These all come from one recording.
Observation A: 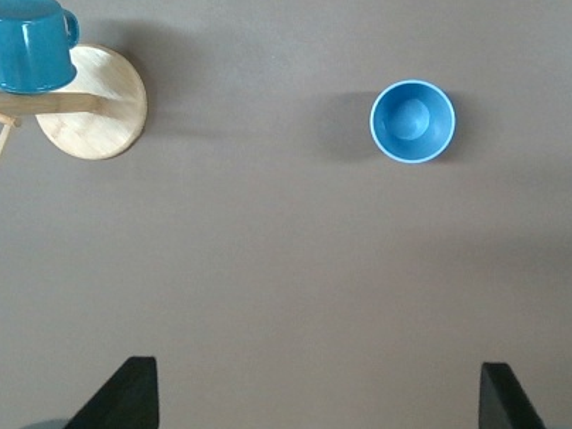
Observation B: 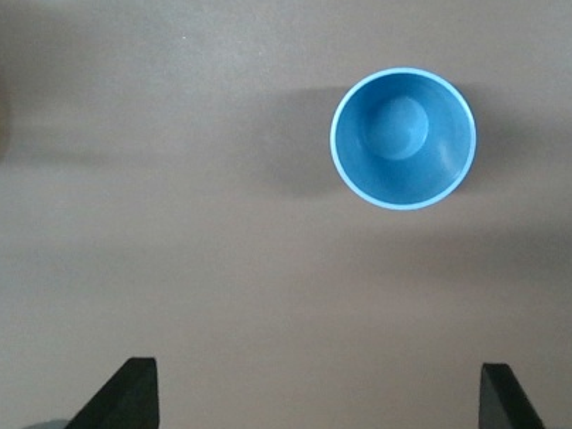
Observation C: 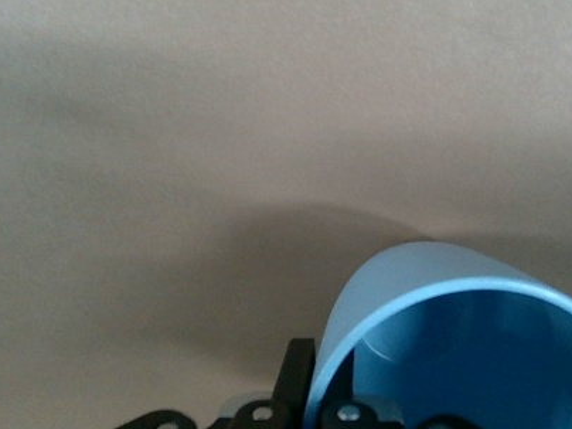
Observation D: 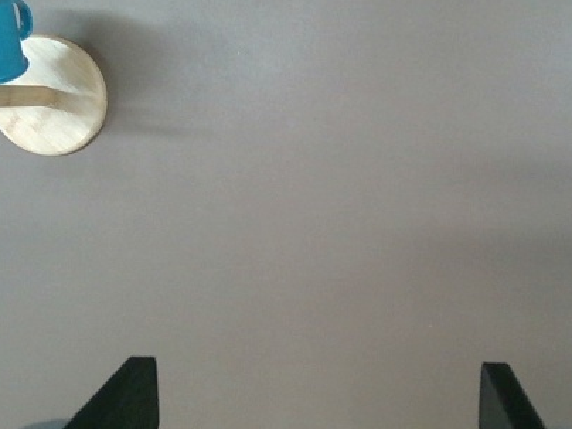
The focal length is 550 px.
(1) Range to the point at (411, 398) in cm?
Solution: 66.1 cm
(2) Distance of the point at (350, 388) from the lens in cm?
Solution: 66.9 cm
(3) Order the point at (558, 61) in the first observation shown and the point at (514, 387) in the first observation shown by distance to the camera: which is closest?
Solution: the point at (514, 387) in the first observation shown
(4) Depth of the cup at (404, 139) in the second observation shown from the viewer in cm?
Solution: 39.4 cm
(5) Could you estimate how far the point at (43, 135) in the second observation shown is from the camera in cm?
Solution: 43.6 cm
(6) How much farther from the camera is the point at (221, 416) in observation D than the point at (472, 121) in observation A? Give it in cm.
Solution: 10.9 cm
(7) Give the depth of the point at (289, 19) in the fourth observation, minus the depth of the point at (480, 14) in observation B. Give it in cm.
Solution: 21.7 cm
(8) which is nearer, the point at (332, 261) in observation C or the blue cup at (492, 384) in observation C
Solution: the blue cup at (492, 384) in observation C
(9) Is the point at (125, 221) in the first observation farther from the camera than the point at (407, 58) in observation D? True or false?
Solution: true
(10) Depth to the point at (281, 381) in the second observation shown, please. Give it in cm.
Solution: 45.6 cm
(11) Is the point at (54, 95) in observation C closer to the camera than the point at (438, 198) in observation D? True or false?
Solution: true
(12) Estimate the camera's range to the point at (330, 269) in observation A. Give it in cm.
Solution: 65.7 cm
